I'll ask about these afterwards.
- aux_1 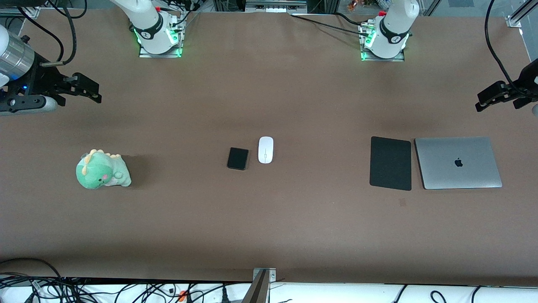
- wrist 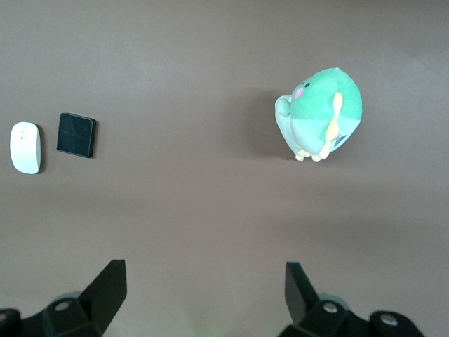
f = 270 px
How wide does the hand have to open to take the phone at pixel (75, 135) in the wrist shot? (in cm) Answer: 7.8
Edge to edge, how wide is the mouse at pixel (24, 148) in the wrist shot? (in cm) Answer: 6.2
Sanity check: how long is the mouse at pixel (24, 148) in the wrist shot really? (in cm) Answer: 11.1
